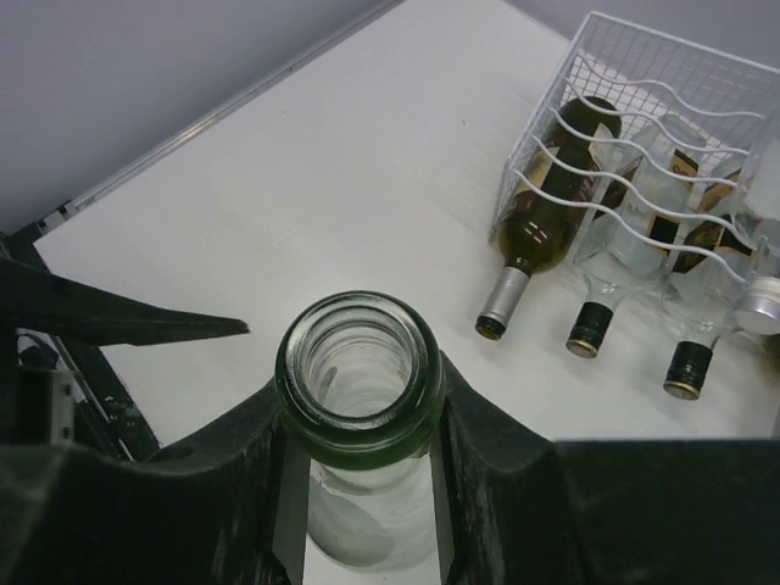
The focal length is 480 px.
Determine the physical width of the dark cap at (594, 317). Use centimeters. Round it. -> The dark cap at (594, 317): about 3 cm.
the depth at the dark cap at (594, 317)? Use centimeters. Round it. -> The dark cap at (594, 317) sits about 44 cm away.
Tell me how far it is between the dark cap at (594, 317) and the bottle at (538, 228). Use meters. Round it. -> About 0.10 m apart.
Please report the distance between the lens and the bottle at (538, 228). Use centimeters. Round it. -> The depth is 46 cm.
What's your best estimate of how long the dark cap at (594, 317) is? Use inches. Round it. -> 2 in or so.
